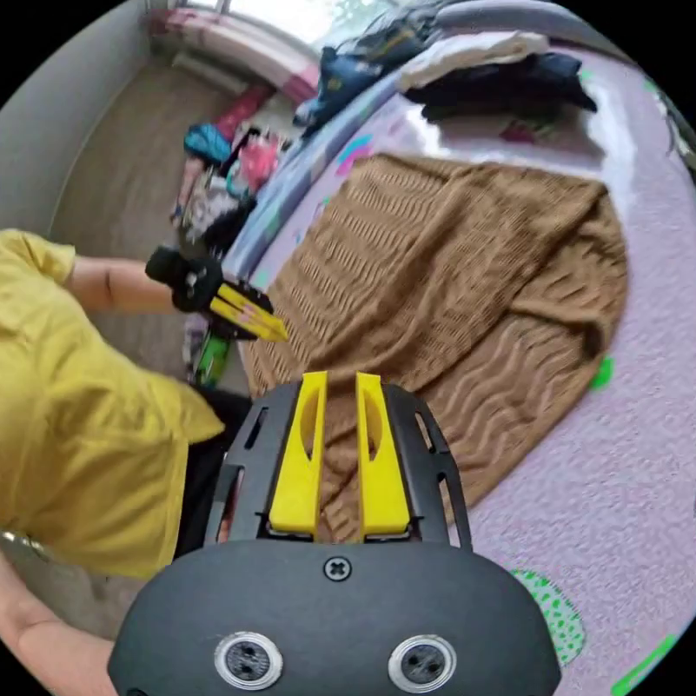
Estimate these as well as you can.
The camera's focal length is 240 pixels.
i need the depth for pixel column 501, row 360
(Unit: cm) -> 19.6
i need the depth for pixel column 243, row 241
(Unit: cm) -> 91.1
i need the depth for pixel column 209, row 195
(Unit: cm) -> 144.0
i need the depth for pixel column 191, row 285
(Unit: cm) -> 25.6
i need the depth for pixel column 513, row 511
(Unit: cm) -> 14.2
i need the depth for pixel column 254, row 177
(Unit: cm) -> 124.4
